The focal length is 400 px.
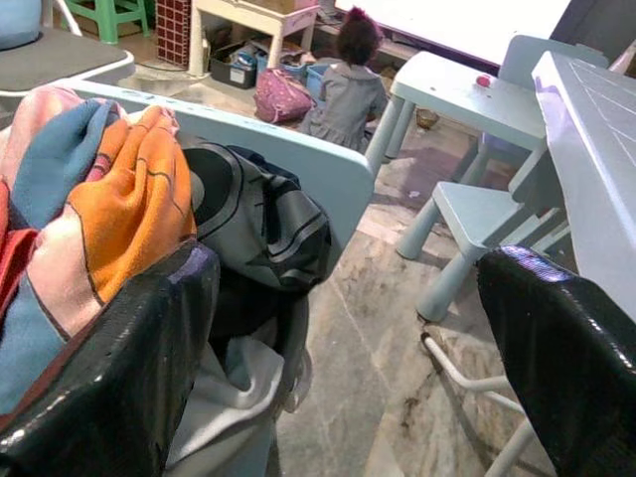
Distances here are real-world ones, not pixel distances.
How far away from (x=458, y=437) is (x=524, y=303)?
0.991 metres

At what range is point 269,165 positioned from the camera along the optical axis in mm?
376

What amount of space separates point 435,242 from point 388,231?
18.2 cm

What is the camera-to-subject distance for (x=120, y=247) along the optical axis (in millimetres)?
160

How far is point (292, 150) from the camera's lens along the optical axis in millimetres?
414

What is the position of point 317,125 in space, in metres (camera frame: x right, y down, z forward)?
(-0.015, -0.465, 1.658)

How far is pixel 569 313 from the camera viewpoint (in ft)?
0.224

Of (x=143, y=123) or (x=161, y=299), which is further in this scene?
(x=143, y=123)

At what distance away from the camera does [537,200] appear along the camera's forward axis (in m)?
0.818

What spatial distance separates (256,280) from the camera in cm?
21.9

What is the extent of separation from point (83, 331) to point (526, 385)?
8.4 cm

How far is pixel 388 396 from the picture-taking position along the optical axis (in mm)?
953

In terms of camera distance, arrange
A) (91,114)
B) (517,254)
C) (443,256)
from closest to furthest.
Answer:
1. (517,254)
2. (91,114)
3. (443,256)

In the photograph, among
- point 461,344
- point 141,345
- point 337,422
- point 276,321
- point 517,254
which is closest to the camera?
point 141,345

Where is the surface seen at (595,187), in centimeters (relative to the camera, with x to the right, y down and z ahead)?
(23.2, -4.2, 33.4)

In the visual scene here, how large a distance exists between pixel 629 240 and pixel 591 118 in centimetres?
22.6

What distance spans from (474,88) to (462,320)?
0.792 m

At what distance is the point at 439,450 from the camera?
2.906 feet

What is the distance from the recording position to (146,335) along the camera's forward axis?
63 mm

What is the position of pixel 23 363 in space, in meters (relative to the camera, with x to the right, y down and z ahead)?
(-0.103, 0.043, 0.135)

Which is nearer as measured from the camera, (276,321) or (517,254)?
(517,254)

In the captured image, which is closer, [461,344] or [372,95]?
[461,344]

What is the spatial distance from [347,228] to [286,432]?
59.1 centimetres
